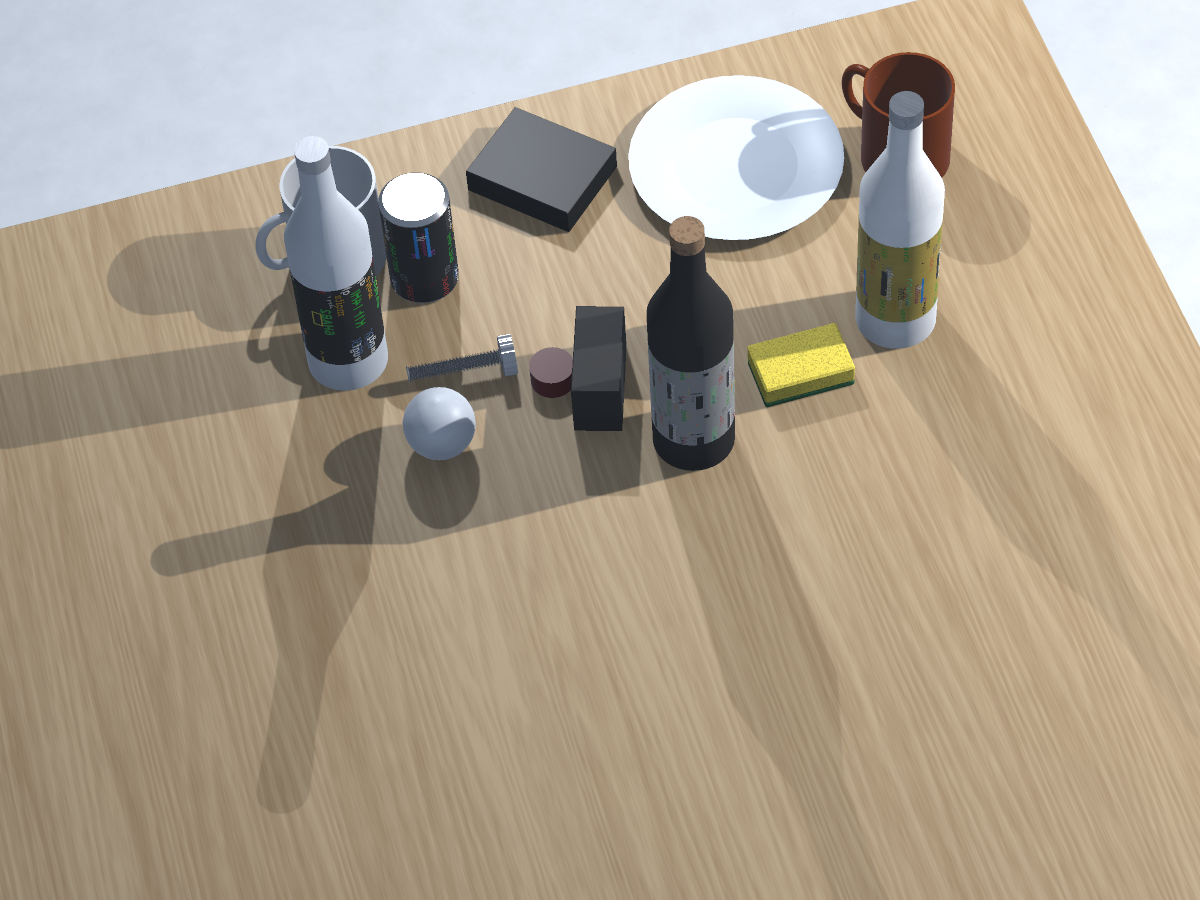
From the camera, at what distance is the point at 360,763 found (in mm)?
2806

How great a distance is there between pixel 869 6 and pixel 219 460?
149.2 cm

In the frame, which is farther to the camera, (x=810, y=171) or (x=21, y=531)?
(x=810, y=171)

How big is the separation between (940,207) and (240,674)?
0.748 meters

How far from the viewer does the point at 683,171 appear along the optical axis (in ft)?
10.405

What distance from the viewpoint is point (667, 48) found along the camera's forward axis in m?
4.156

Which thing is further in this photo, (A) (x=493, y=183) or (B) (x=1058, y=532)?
(A) (x=493, y=183)

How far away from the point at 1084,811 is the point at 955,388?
1.492ft

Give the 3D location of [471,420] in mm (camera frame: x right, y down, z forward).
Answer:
(-117, -27, 2957)

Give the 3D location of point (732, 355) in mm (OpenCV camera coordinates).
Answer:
(117, -84, 2873)

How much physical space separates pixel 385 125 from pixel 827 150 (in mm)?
1062

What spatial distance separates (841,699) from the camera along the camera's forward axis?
111.10 inches

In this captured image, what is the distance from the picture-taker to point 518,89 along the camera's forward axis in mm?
4126

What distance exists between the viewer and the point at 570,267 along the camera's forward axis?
3.113 meters

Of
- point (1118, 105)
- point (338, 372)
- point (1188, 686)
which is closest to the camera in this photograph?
point (1188, 686)

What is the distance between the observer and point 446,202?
9.879 feet

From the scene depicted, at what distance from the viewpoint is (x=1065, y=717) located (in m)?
2.802
